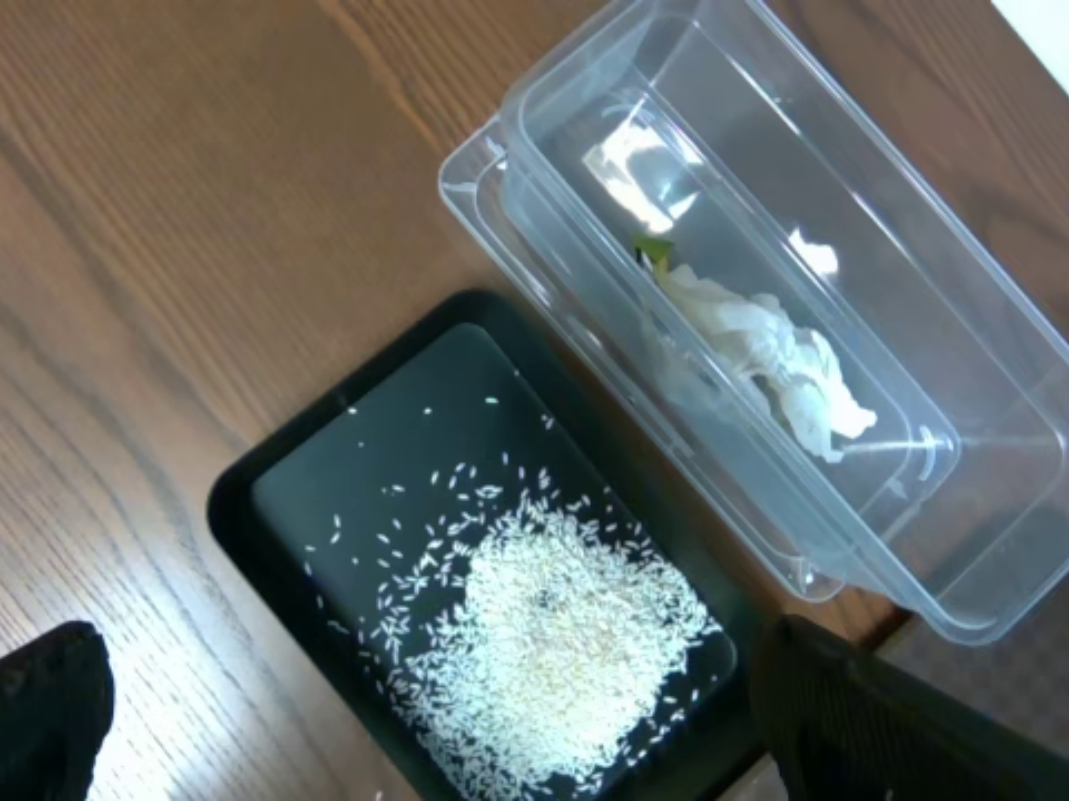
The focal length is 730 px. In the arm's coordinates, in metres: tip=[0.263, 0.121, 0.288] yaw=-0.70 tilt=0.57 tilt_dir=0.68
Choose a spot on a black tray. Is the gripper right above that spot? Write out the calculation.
Black tray: at (462, 397)
Where the gripper would land: (356, 522)
Error right in the image ≈ 0.056 m
Error up in the image ≈ 0.070 m
Image right, in the arm's axes = (cos(yaw), sin(yaw)) = (cos(-0.70), sin(-0.70)) = (0.765, -0.644)
Image up, in the arm's axes = (-sin(yaw), cos(yaw)) = (0.644, 0.765)
Move = error right * image right + error up * image up = 0.056 * (0.765, -0.644) + 0.070 * (0.644, 0.765) = (0.088, 0.017) m
Goal = tip + move = (0.263, 0.121) + (0.088, 0.017) = (0.351, 0.138) m
Distance to move = sqrt(0.088^2 + 0.017^2) = 0.090 m
Lined up (within 0.02 m)? 0.090 >= 0.02, so no
